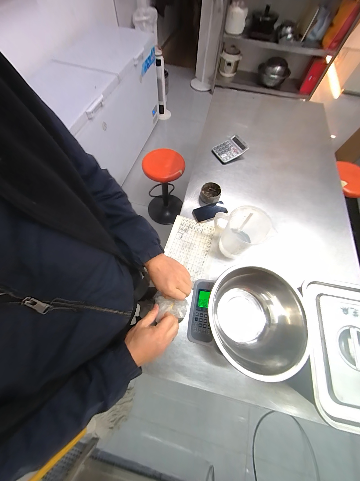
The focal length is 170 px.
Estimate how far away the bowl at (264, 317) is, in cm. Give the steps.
Edge pixels: (258, 267), (258, 380)
Actual span ≈ 33.4 cm
Apparent span = 380 - 267 = 113 px
Depth = focal length · actual span / apparent span = 170 · 33.4 / 113 = 50.2 cm
